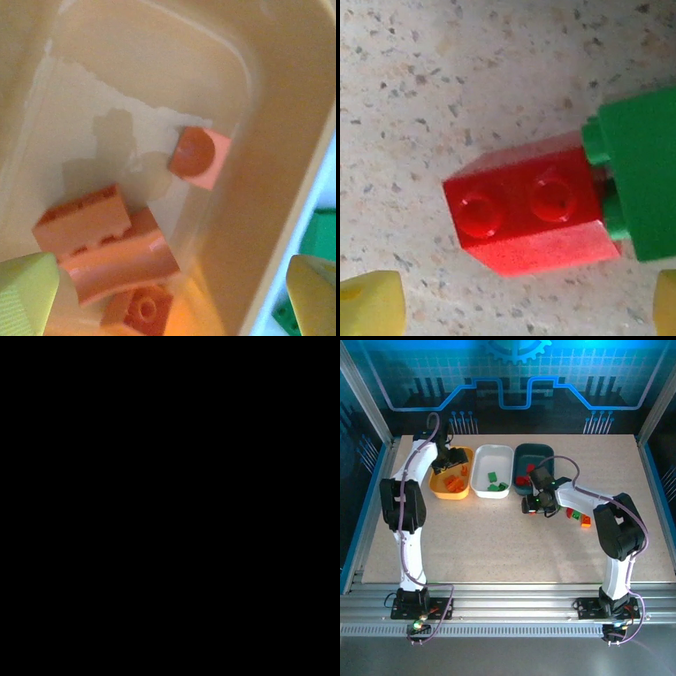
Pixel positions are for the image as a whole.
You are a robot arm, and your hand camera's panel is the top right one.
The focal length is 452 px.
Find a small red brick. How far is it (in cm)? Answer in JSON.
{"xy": [526, 220], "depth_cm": 9.3}
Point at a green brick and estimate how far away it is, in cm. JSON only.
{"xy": [664, 171], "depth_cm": 8.4}
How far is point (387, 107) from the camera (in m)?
0.13
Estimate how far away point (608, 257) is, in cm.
10.6
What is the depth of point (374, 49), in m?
0.13
